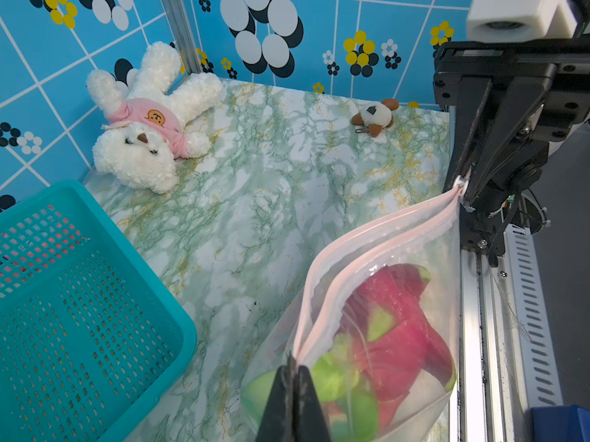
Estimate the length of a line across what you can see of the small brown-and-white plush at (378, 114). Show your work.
Physical size ≈ 9.7 cm
Opposite edges: (364, 125), (398, 101)
Apparent size = √((398 - 364)² + (125 - 101)²) = 42 px
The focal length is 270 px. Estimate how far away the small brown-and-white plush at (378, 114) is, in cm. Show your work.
Depth = focal length × physical size / apparent size = 270 × 9.7 / 42 = 62.4 cm
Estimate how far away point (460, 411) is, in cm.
33.2
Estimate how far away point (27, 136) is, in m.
0.475
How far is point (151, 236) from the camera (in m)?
0.483
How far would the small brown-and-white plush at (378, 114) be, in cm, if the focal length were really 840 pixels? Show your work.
Depth = focal length × physical size / apparent size = 840 × 9.7 / 42 = 194.0 cm
